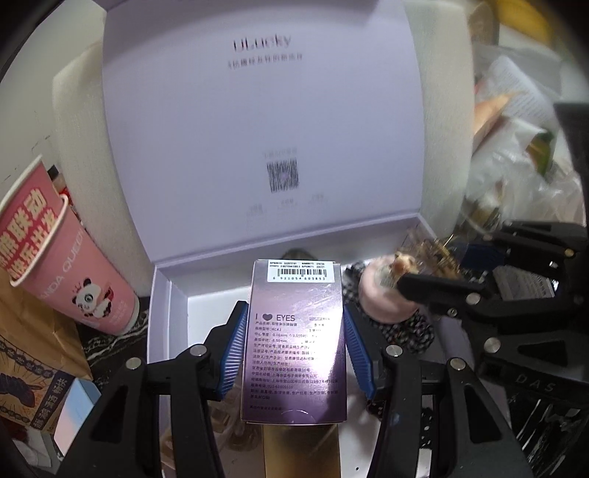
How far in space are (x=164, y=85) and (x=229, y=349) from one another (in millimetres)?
149

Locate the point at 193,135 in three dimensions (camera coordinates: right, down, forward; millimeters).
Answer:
(-60, -68, 114)

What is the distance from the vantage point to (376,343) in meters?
0.082

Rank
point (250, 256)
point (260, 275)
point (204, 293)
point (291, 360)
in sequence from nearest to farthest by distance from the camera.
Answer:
point (291, 360), point (260, 275), point (250, 256), point (204, 293)

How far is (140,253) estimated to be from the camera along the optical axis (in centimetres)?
16.0

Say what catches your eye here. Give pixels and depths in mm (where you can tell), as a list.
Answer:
- brown paper bag [32, 367]
- open white gift box [162, 294]: 150 mm
- shiny purple carton [296, 338]: 104 mm

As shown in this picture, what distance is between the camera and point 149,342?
0.117 m

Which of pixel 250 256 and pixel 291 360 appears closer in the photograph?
pixel 291 360

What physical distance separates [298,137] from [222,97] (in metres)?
0.053

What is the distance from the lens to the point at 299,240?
16.4 cm

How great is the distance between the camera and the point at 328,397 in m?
0.089

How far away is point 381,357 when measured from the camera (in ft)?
0.242

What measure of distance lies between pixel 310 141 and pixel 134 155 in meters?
0.116

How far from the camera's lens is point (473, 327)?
0.226 ft

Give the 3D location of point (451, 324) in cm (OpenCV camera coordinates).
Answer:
(12.6, 6.0, 14.0)

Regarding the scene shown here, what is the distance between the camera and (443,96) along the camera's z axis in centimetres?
11.7

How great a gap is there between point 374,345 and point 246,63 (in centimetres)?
16.0

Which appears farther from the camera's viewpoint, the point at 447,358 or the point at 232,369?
the point at 447,358
